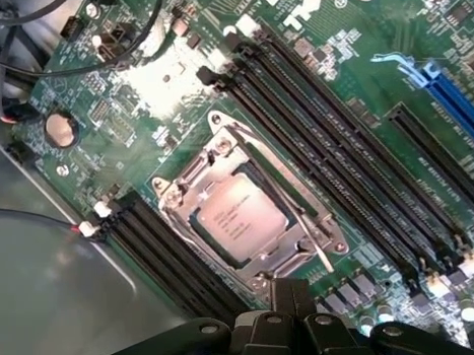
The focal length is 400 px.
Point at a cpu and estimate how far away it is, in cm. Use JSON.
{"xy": [240, 217], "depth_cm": 22.1}
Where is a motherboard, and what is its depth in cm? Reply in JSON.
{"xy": [341, 58], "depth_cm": 18.6}
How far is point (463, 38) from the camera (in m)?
0.17
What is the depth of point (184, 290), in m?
0.26
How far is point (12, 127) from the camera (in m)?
0.26
